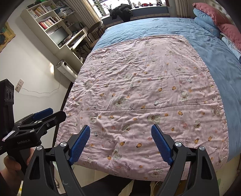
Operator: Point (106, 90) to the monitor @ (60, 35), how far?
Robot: ~173.8 cm
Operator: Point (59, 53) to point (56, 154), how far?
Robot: ~180.1 cm
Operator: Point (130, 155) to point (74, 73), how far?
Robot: ~169.2 cm
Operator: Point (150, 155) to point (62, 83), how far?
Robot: ~177.3 cm
